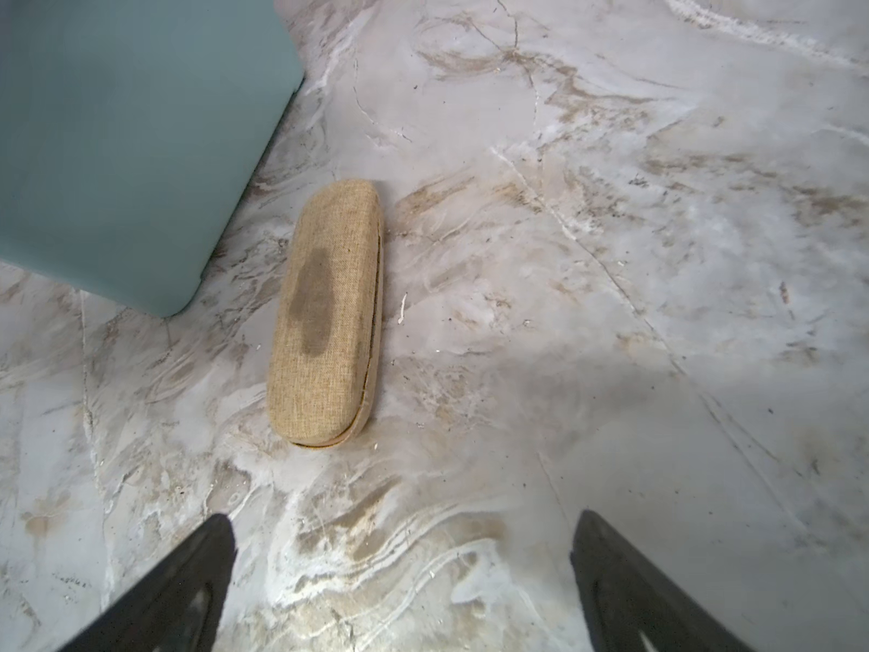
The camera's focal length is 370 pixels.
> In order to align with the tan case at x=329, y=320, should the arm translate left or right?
left
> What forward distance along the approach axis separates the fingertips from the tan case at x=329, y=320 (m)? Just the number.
0.119
